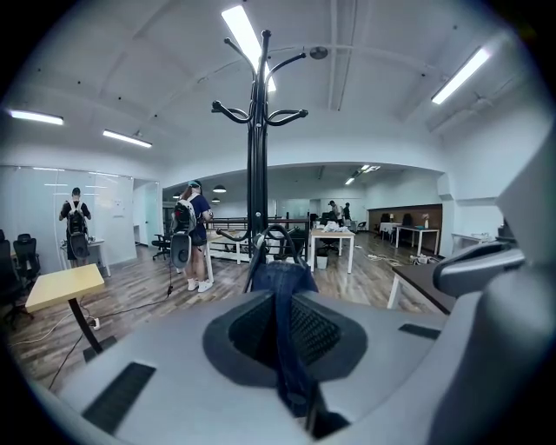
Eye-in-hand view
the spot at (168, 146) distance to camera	2.85 m
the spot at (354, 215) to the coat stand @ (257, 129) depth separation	4.29 m
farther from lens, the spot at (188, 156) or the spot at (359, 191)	the spot at (359, 191)
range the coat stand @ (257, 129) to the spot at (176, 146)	4.26 m
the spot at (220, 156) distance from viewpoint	2.75 m
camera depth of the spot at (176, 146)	2.85 m
